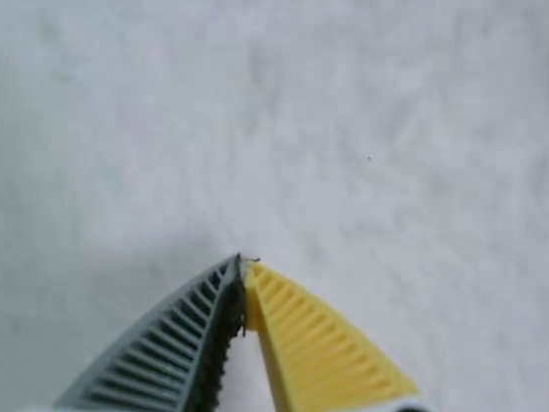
Which one is more distant from the lens: the point at x=267, y=238 or the point at x=393, y=366? Answer in a sentence.
The point at x=267, y=238 is deeper.

How far from the camera would you say the point at x=149, y=214 is? Tell me briefly.
Roughly 14.4 cm from the viewpoint.

In the actual world, the point at x=444, y=378 is how far from the point at x=269, y=98? Tell me briefly.
Around 10.1 cm, point to point.

In the actual world, the point at x=267, y=238 is how far from the point at x=333, y=231? Answer in a sentence.
They're about 2.1 cm apart.

Would the point at x=470, y=403 be more than 20 cm from the camera in this shot?
nope

Depth to the point at x=444, y=378, please. Tell me briefly.
13.3 cm or so.

Find the distance between the point at x=333, y=231 and the camera. Tell me briefly.
Somewhere near 14.0 cm.

